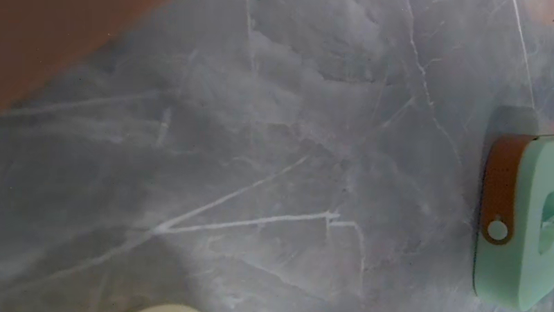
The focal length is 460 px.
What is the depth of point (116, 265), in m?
0.13
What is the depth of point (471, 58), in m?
0.26
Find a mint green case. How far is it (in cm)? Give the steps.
Pixel: (517, 269)
Edge pixels: (506, 307), (548, 136)
Size in the image = sqrt((548 - 506)^2 + (307 - 136)^2) = 176 px
Real size ≈ 10.6 cm
Depth = focal length * real size / size in the image = 460 * 10.6 / 176 = 27.7 cm
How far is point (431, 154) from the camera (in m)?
0.25
